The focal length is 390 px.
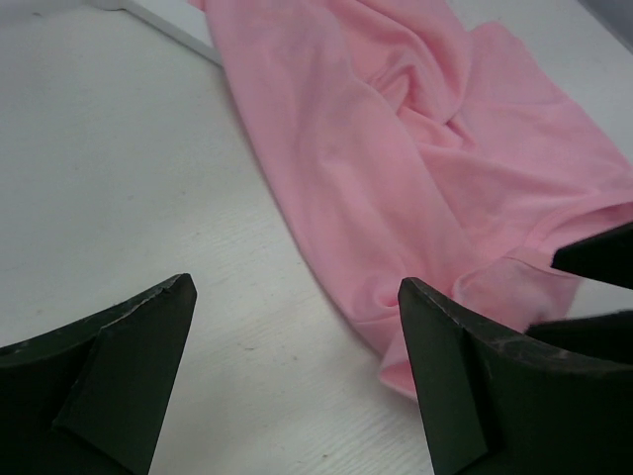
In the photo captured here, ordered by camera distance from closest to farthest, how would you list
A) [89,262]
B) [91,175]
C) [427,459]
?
1. [427,459]
2. [89,262]
3. [91,175]

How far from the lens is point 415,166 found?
32.4 centimetres

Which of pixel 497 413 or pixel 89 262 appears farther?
pixel 89 262

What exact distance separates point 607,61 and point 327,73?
0.35m

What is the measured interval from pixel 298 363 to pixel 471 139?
267mm

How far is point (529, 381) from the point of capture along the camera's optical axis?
0.204ft

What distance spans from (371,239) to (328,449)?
158 mm

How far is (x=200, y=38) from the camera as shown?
370 mm

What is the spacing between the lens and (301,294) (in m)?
0.30

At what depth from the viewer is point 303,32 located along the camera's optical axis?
1.195 feet

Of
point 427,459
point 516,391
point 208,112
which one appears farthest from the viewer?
point 208,112

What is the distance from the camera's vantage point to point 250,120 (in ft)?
1.14

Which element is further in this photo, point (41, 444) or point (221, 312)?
point (221, 312)

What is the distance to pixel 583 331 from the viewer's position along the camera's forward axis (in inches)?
6.21

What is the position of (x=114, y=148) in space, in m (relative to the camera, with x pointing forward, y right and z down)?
(0.324, -0.164, -0.078)

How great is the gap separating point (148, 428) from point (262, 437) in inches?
6.38

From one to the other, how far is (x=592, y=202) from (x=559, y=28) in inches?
9.50

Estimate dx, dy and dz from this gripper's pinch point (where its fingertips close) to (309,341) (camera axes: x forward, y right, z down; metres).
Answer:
(0.133, 0.005, 0.056)

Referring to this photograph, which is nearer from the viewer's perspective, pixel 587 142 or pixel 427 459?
pixel 427 459

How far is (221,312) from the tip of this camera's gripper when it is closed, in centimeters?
15.0

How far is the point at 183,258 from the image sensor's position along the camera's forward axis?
295 mm

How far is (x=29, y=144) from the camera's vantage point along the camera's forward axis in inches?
12.43

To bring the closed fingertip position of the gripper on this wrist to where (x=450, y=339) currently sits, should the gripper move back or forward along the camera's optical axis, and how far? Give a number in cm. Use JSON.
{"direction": "back", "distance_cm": 5.3}

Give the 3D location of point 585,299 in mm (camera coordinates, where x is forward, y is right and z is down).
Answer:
(323, 233, 49)

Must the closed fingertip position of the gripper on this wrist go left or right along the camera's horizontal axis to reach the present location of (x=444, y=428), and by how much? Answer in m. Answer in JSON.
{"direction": "right", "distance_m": 0.041}

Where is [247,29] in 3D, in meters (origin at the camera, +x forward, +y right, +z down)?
(0.365, -0.058, -0.201)

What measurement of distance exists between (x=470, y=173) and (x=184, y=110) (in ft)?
0.87
